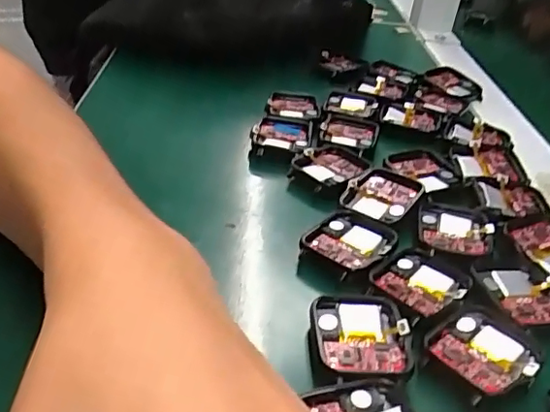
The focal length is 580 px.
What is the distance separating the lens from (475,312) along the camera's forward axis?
0.806 feet

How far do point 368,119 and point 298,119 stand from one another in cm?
4.8

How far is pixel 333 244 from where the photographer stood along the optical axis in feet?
0.92

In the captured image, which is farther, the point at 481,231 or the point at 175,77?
the point at 175,77

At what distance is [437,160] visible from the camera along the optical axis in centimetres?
36.0

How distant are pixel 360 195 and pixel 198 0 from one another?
0.824 feet

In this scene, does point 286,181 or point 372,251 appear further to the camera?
point 286,181

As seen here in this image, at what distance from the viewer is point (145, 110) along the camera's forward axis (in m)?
0.51

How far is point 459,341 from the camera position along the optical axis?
0.23m

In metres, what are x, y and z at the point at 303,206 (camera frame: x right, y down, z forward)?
(0.016, 0.000, 0.326)

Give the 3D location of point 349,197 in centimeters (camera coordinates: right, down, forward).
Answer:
(4.1, -0.5, 31.8)

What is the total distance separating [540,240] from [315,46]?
302 millimetres

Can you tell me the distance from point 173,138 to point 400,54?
0.28 metres

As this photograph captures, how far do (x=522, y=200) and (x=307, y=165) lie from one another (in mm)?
124

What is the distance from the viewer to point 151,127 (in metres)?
0.51

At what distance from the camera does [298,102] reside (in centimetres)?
42.2

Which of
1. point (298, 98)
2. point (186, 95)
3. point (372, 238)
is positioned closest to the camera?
point (372, 238)

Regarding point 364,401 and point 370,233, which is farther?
point 370,233

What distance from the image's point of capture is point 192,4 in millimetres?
489

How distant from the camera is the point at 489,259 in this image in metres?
0.28

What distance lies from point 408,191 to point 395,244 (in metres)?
0.05

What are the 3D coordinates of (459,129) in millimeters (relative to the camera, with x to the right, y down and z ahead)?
(125, -52, 397)

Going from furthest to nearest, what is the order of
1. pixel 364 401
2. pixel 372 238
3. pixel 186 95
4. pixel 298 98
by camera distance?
pixel 186 95
pixel 298 98
pixel 372 238
pixel 364 401
